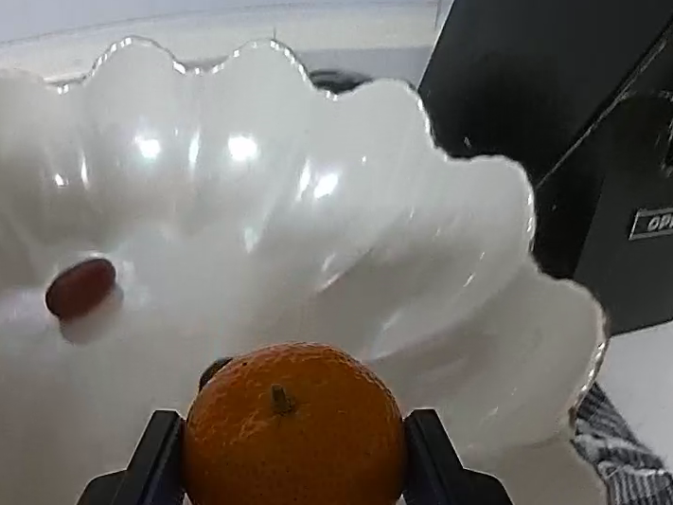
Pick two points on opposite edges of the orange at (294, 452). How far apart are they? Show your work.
Physical size ≈ 4.2 cm
Opposite edges: (183, 452), (404, 452)
Size in the image = 404 − 183 = 221 px
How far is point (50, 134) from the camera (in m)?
0.240
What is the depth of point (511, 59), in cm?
20.1
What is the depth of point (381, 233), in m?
0.228
